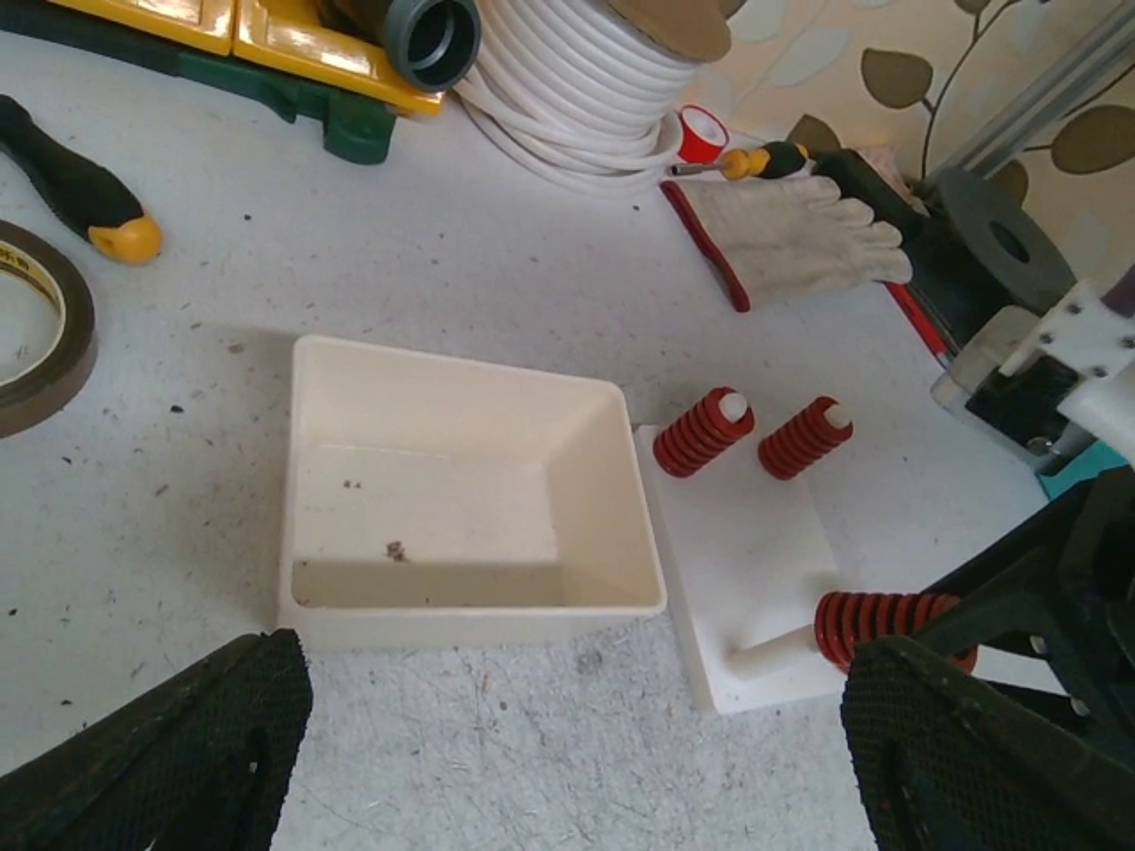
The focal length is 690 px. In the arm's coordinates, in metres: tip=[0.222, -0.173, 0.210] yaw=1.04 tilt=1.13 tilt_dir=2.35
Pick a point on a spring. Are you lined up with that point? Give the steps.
Spring: at (722, 417)
Spot straight below the gripper: (319, 826)
Offset right in the picture ≈ 0.149 m
Offset up in the picture ≈ 0.184 m
Picture right, in the arm's axes = (cos(yaw), sin(yaw)) = (cos(1.04), sin(1.04)) = (0.506, 0.862)
Picture up, in the arm's axes = (-sin(yaw), cos(yaw)) = (-0.862, 0.506)
Move = offset right · picture right + offset up · picture up = 0.149 · (0.506, 0.862) + 0.184 · (-0.862, 0.506) = (-0.083, 0.222) m
Target = tip + move = (0.222, -0.173) + (-0.083, 0.222) = (0.139, 0.049) m
Distance to move = √((-0.083)² + 0.222²) = 0.237 m
Lined up (within 0.02 m)? 0.237 ≥ 0.02, so no
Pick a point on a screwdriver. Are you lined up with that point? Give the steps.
Screwdriver: at (89, 199)
Spot straight below the gripper: (319, 826)
Offset right in the picture ≈ -0.151 m
Offset up in the picture ≈ 0.226 m
Picture right, in the arm's axes = (cos(yaw), sin(yaw)) = (cos(1.04), sin(1.04)) = (0.506, 0.862)
Picture up, in the arm's axes = (-sin(yaw), cos(yaw)) = (-0.862, 0.506)
Move = offset right · picture right + offset up · picture up = -0.151 · (0.506, 0.862) + 0.226 · (-0.862, 0.506) = (-0.271, -0.016) m
Target = tip + move = (0.222, -0.173) + (-0.271, -0.016) = (-0.049, -0.189) m
Distance to move = √((-0.271)² + (-0.016)²) = 0.271 m
Lined up (within 0.02 m)? 0.271 ≥ 0.02, so no
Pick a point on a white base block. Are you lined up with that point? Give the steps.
White base block: at (751, 568)
Spot straight below the gripper: (319, 826)
Offset right in the picture ≈ 0.200 m
Offset up in the picture ≈ 0.133 m
Picture right, in the arm's axes = (cos(yaw), sin(yaw)) = (cos(1.04), sin(1.04)) = (0.506, 0.862)
Picture up, in the arm's axes = (-sin(yaw), cos(yaw)) = (-0.862, 0.506)
Move = offset right · picture right + offset up · picture up = 0.200 · (0.506, 0.862) + 0.133 · (-0.862, 0.506) = (-0.013, 0.240) m
Target = tip + move = (0.222, -0.173) + (-0.013, 0.240) = (0.209, 0.067) m
Distance to move = √((-0.013)² + 0.240²) = 0.240 m
Lined up (within 0.02 m)? 0.240 ≥ 0.02, so no
